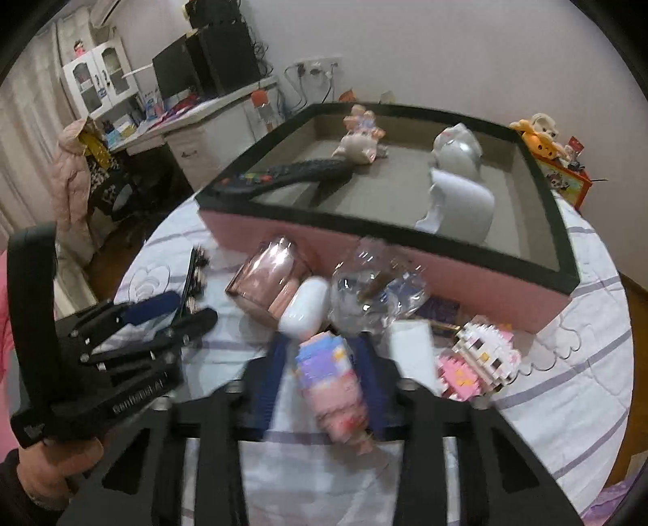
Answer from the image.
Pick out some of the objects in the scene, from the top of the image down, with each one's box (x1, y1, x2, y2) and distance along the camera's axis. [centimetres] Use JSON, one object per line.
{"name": "pink storage box", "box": [197, 104, 579, 333], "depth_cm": 9.8}
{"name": "black remote control", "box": [212, 159, 355, 199], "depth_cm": 15.7}
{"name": "white curved plastic object", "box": [415, 169, 495, 244], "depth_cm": 14.1}
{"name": "rose gold metallic cup", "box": [226, 237, 312, 329], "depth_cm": 14.6}
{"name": "white curved plastic object", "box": [278, 277, 330, 342], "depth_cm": 12.7}

